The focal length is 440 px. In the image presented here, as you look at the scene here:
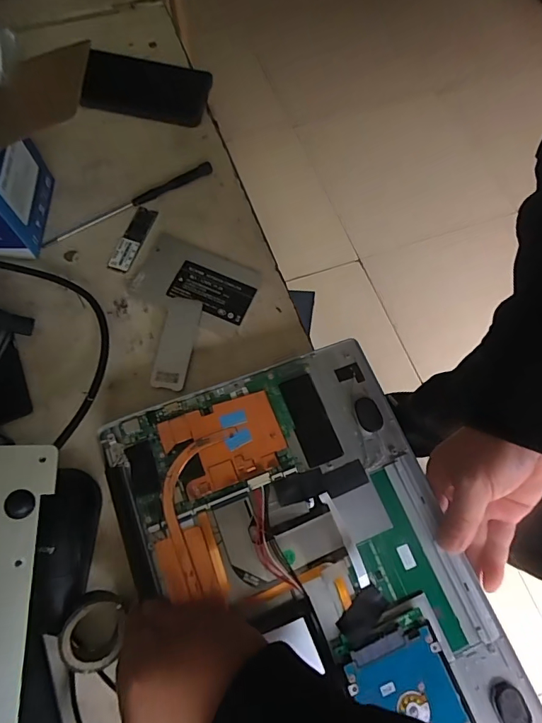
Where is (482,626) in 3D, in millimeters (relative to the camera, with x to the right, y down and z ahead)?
(151, 189, 312)

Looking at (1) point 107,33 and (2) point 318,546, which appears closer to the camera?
(2) point 318,546

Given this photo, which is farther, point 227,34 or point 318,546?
point 227,34

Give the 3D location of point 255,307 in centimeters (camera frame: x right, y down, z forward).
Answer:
(-1.5, -5.1, 41.3)

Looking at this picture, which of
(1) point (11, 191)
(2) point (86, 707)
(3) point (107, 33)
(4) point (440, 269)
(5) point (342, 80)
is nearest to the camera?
(2) point (86, 707)

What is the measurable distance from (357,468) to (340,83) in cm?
170.8

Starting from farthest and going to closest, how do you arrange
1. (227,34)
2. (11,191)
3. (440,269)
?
(440,269), (227,34), (11,191)

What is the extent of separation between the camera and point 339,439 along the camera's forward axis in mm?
354

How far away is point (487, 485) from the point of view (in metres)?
0.310

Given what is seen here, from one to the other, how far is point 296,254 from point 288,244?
0.145ft

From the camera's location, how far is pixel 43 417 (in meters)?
0.365

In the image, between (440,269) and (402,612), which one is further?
(440,269)

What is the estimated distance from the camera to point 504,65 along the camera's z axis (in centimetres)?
175.7

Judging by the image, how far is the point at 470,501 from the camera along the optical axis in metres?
0.316

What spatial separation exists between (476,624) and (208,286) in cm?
34.7

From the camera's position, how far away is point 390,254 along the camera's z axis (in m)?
1.387

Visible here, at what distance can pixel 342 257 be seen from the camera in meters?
1.365

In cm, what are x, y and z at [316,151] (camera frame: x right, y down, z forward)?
(17.0, -78.3, 162.4)

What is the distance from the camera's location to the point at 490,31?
1.667 m

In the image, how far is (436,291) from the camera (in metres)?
1.416

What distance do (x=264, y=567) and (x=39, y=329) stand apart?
279 millimetres

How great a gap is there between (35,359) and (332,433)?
0.265 m

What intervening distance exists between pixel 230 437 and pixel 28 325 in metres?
0.201
